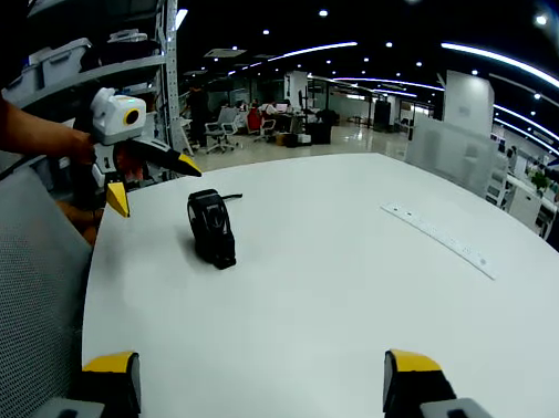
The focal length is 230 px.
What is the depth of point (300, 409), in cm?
15.6
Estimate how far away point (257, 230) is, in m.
0.389
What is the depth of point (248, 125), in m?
4.672
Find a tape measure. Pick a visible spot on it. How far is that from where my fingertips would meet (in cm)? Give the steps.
Where the fingertips would meet: at (270, 350), depth ≈ 12.5 cm
Tape measure: at (211, 226), depth ≈ 29.4 cm
Ahead = object depth − fingertip depth = 29.4 − 12.5 = 16.9 cm
Right of the fingertips ≈ -7.0 cm
Down from the fingertips ≈ -8.4 cm
Total distance = √(ahead² + right² + down²) = √(16.9² + (-7.0)² + (-8.4)²) = 20.1 cm
